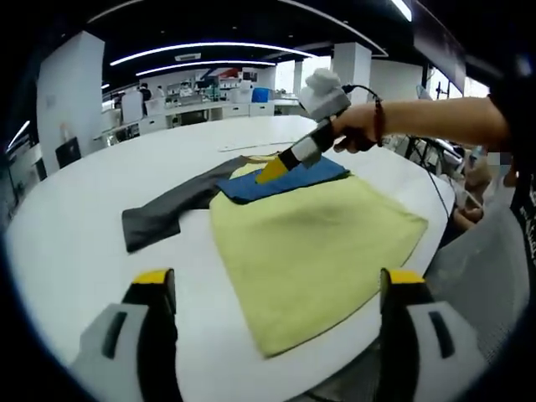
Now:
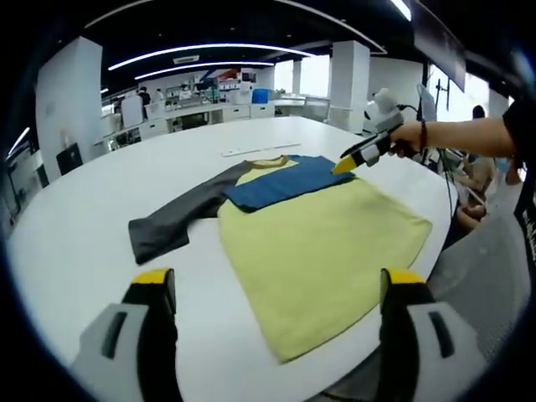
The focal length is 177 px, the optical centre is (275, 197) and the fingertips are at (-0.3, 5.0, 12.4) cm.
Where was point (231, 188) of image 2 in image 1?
[225, 181]
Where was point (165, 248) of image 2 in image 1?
[157, 237]
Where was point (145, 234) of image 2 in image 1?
[138, 224]
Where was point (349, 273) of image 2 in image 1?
[340, 268]
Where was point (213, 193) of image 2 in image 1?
[207, 185]
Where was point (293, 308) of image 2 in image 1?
[281, 302]
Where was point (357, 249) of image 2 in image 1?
[349, 245]
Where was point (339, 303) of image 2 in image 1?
[328, 298]
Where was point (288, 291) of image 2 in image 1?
[277, 283]
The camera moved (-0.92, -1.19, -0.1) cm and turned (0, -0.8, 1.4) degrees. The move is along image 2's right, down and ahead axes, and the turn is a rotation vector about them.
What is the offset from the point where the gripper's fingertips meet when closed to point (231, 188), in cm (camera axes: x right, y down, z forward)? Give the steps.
Match in image 1: (225, 181)
Lens distortion: small
Without the rotation = (225, 181) rotated by (0, 0.8, -1.4) degrees = (227, 182)
Shift in y = 182 − 188 = -6 px, too small to triangulate
Depth by eye ≈ 36.8 cm
Right of the camera ≈ -9.4 cm
Down from the camera ≈ -1.8 cm
Offset = (right, down, depth) − fingertips = (-9.4, -1.8, 36.8) − (-0.3, 5.0, 12.4) = (-9.1, -6.8, 24.4) cm
Between the fingers? no
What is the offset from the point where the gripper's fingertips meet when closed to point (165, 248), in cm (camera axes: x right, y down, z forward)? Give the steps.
Match in image 1: (157, 237)
Lens distortion: too large to triangulate
Depth by eye ≈ 23.0 cm
Right of the camera ≈ -17.2 cm
Down from the camera ≈ 8.0 cm
Offset = (right, down, depth) − fingertips = (-17.2, 8.0, 23.0) − (-0.3, 5.0, 12.4) = (-16.9, 3.0, 10.6) cm
Between the fingers? no
